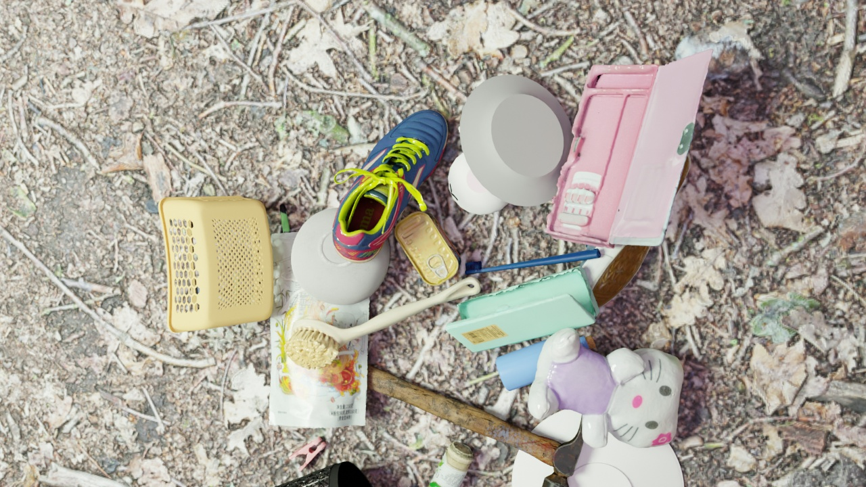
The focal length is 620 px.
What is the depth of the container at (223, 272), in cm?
86.1
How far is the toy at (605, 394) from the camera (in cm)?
78.1
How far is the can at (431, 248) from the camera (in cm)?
83.8
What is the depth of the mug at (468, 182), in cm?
81.4
